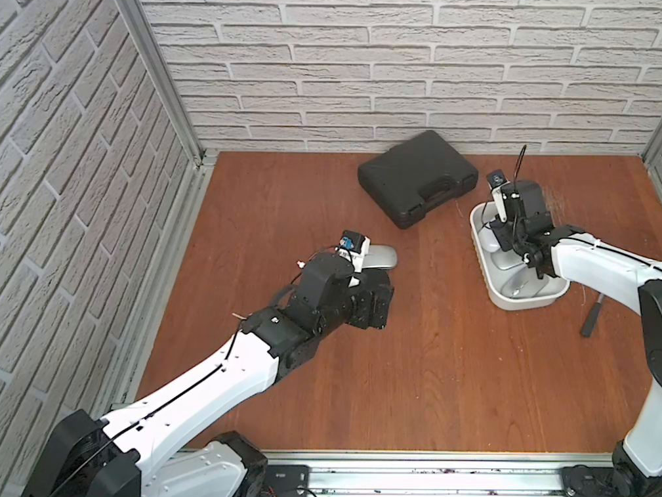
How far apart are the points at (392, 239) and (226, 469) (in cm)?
56.8
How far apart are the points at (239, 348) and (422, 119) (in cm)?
77.2
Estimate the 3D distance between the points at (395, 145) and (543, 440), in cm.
72.5
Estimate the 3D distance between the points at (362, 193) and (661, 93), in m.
0.743
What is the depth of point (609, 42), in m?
1.021
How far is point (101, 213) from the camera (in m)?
0.877
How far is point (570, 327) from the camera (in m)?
0.940
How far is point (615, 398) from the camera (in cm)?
85.3
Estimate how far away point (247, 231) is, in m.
1.081
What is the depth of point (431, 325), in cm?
93.9
